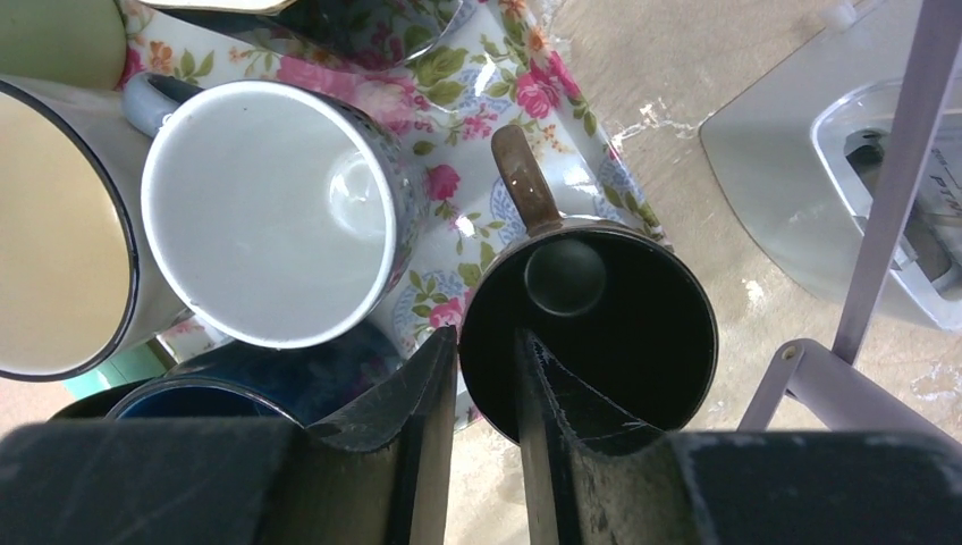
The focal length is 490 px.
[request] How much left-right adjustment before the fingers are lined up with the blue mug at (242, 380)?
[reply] Approximately 7.2 cm left.
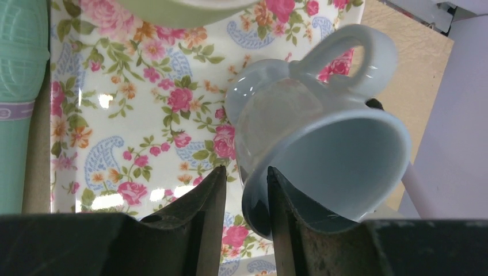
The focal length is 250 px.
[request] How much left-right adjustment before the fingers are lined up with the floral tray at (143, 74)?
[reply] Approximately 6.7 cm left.
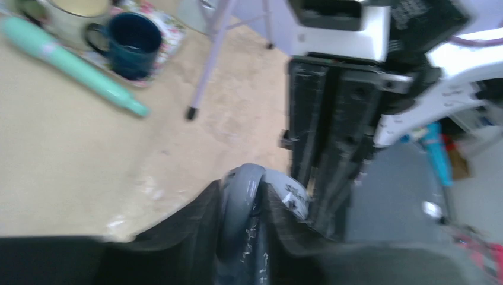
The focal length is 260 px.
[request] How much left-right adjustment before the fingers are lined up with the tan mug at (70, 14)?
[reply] Approximately 27.0 cm left.
